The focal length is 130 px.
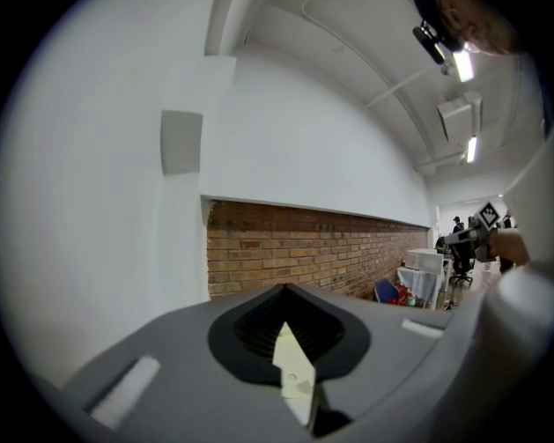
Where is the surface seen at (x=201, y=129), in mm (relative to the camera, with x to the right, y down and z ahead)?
(-251, -305, 352)

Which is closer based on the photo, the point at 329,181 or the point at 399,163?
the point at 329,181

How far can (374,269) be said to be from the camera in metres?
1.177

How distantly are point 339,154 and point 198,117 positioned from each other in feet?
2.971

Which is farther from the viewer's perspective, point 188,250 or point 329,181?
point 329,181

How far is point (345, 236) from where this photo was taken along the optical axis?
1.017 metres

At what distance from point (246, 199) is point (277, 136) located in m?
0.404

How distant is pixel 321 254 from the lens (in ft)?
2.954

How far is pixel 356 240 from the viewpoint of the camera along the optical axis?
3.512 feet

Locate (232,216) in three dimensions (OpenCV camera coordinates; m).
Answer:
(-0.240, -0.028, 0.690)

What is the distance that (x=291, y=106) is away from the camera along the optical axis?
2.406ft

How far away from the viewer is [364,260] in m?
1.105

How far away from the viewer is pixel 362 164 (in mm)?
982

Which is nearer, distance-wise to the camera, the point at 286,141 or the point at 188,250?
the point at 188,250

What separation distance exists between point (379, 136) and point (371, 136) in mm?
292

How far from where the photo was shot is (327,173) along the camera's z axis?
78.5 centimetres

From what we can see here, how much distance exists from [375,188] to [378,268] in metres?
0.879
